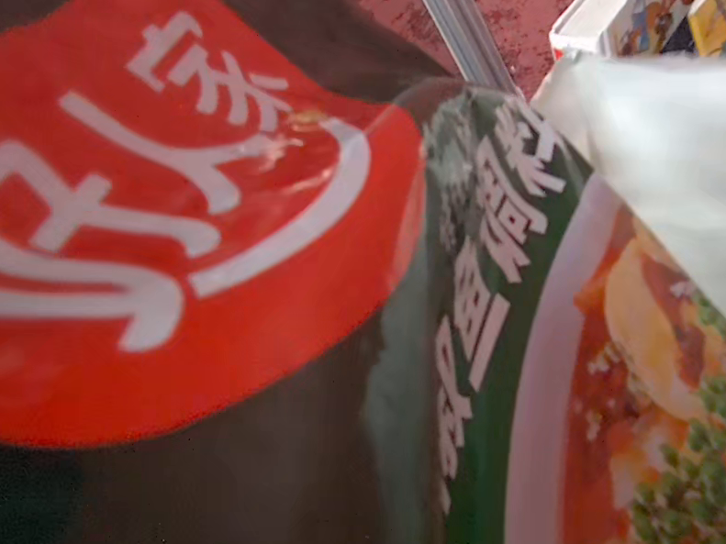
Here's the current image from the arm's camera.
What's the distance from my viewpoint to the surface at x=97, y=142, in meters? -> Roughly 0.081 meters
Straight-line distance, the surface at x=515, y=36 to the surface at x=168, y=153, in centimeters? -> Roughly 63.7 centimeters
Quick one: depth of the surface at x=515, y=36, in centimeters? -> Roughly 65.4 centimeters
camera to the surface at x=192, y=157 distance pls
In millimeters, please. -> Roughly 86 millimeters
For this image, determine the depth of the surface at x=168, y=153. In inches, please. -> Roughly 3.3 inches
